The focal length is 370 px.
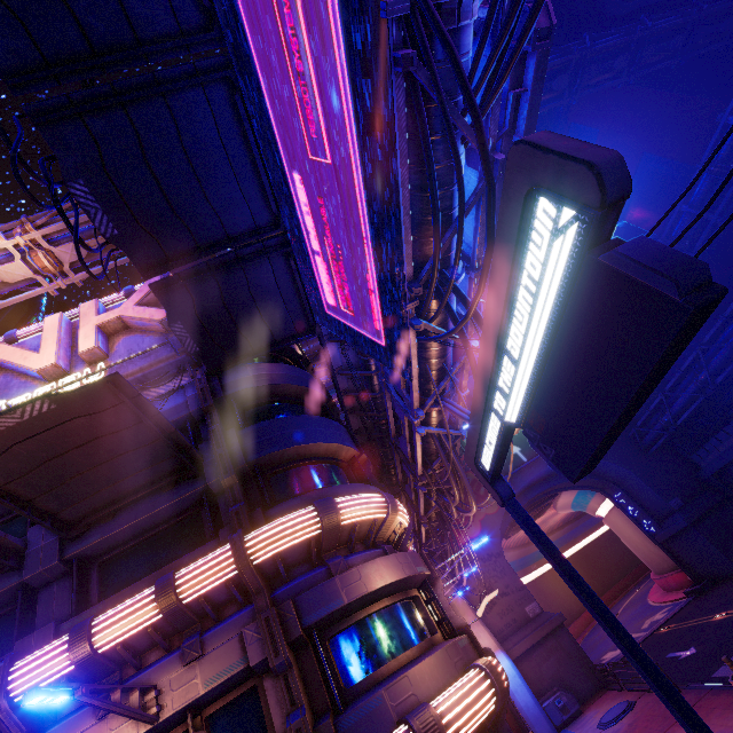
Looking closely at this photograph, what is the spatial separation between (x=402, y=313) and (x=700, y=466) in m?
34.9

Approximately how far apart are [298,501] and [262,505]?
3.75 feet

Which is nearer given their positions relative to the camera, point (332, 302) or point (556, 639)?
point (332, 302)

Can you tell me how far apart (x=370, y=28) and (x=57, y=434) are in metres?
10.2

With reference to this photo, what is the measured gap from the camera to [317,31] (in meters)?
5.69

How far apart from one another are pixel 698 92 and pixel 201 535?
44719mm

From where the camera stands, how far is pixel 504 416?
15.6 ft

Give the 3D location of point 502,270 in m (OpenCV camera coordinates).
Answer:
(1.29, -0.91, 3.49)

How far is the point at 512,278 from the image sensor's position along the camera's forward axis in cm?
345

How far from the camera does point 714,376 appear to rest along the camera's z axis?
2391 centimetres

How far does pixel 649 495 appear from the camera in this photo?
2978 centimetres

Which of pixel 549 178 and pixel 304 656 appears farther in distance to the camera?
pixel 304 656

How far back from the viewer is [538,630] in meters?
24.1

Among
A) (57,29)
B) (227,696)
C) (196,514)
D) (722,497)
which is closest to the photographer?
(57,29)

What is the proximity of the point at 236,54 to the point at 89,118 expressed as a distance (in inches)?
133

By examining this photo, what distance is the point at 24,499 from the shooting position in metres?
9.27

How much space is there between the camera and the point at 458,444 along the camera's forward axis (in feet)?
50.8

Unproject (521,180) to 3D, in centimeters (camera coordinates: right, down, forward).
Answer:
(120, -144, 283)

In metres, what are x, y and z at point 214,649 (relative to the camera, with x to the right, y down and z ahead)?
(-3.38, 6.32, 8.17)

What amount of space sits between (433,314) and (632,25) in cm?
2958

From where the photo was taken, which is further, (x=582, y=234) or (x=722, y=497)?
(x=722, y=497)

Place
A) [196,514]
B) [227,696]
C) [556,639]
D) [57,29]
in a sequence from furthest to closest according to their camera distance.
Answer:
[556,639] → [196,514] → [227,696] → [57,29]

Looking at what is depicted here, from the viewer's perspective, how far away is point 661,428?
2894cm
